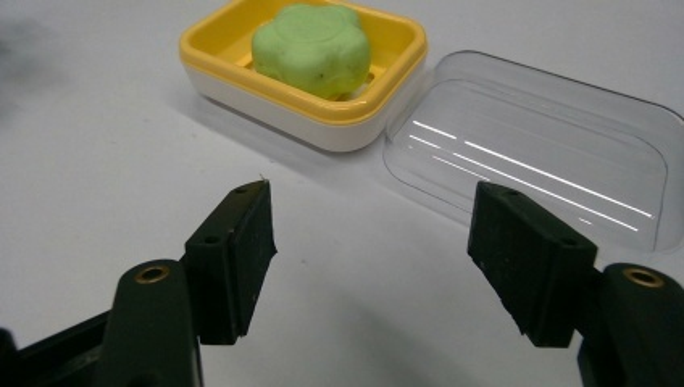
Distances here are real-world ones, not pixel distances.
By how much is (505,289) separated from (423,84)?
16.3 cm

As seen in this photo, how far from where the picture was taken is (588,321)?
0.223 ft

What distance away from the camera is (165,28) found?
0.279 meters

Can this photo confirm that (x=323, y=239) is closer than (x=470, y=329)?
No

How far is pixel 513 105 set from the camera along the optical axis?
0.208 m

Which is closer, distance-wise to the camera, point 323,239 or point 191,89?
point 323,239

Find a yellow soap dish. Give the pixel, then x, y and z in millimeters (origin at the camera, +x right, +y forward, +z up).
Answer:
(339, 121), at (-1, 165, 34)

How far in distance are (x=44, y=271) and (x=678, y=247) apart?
0.930 ft

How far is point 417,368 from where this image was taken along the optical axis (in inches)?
5.10

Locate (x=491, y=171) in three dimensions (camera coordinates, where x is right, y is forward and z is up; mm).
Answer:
(77, 180, 11)

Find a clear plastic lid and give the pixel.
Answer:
(536, 152)

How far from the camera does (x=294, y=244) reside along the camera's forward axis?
0.530ft

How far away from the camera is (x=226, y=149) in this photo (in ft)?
0.650

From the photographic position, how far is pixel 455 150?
189 mm

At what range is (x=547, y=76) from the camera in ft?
0.729

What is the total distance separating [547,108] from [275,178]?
16.3cm

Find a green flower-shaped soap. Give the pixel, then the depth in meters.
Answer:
[312, 49], 0.175 meters

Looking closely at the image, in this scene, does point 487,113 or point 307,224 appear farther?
point 487,113

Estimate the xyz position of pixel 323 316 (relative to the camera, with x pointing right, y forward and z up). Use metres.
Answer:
(-0.007, 0.142, -0.050)

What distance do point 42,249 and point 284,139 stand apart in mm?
129
